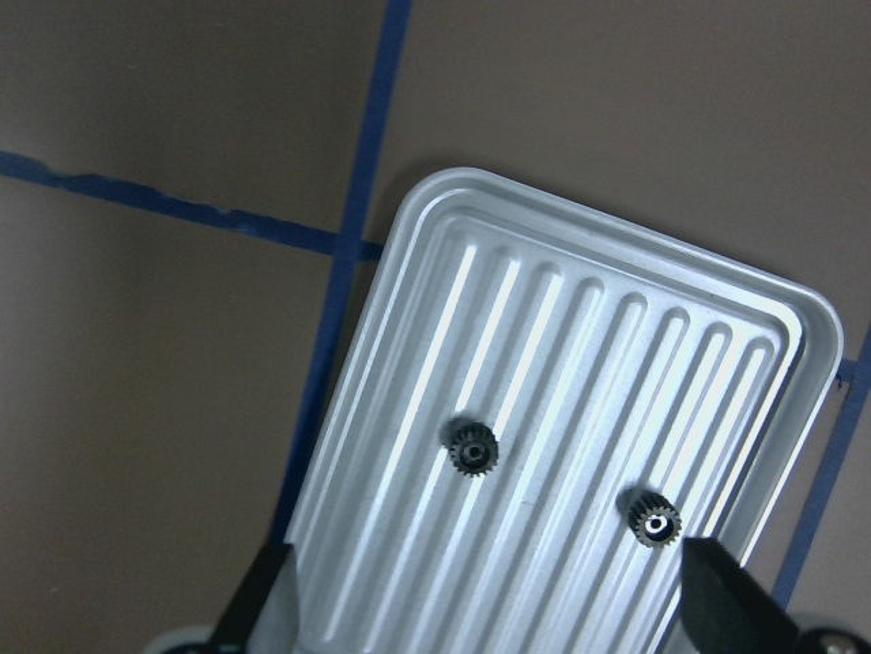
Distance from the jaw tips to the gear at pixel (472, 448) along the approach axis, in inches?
4.9
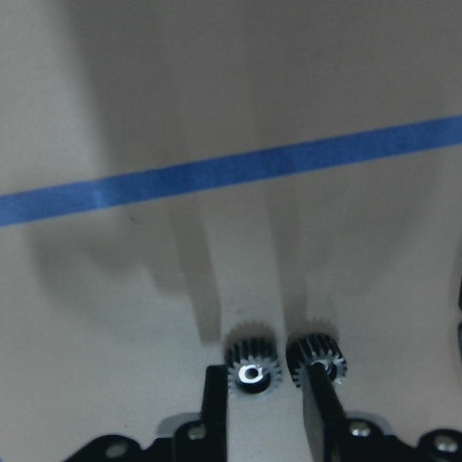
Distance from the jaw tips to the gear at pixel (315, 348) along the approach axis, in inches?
0.4
